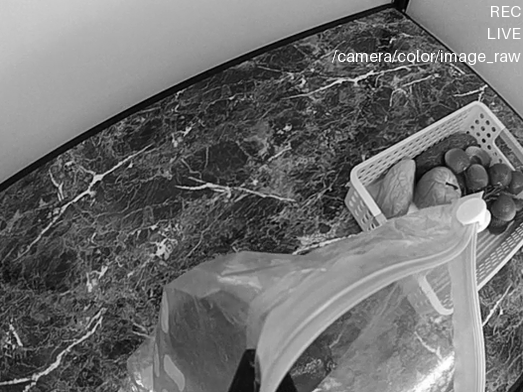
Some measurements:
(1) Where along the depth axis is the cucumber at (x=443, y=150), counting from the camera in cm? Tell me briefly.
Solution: That's 47.0 cm.
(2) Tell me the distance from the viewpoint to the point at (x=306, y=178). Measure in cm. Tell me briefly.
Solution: I'd say 49.1 cm.
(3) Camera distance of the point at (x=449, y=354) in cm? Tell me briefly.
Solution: Around 37.2 cm.
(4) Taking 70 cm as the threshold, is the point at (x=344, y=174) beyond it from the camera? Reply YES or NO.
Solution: NO
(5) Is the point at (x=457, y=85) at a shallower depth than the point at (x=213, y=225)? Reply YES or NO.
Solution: NO
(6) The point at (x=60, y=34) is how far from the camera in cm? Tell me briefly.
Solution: That's 38.2 cm.
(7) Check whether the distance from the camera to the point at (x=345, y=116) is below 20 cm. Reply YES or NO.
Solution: NO
